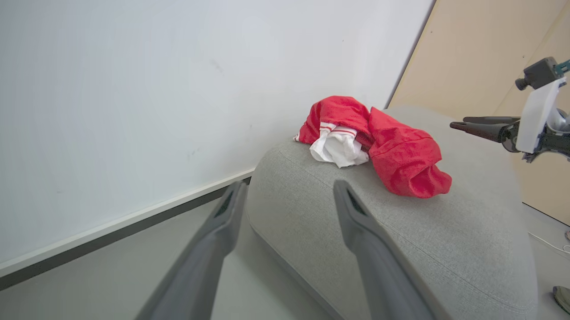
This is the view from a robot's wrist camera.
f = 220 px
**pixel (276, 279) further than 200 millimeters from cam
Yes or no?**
yes

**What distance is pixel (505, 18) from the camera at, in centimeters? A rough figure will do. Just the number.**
98

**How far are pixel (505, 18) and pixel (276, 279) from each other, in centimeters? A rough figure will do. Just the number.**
156

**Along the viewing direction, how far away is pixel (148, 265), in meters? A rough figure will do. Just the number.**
0.54

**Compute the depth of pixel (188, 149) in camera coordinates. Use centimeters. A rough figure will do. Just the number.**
59

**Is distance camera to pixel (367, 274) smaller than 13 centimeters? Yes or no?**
yes

